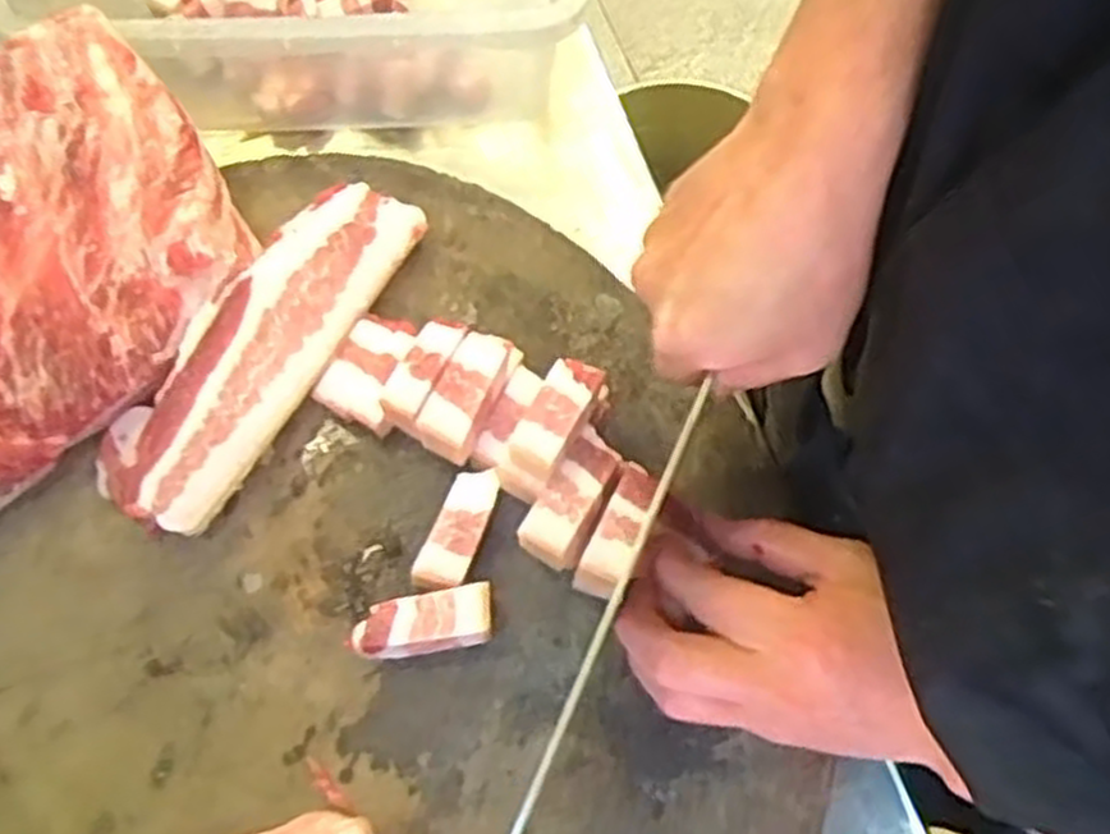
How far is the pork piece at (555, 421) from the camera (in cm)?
43.2
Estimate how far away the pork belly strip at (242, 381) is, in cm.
47.6
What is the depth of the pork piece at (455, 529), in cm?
44.7
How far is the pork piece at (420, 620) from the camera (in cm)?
43.6
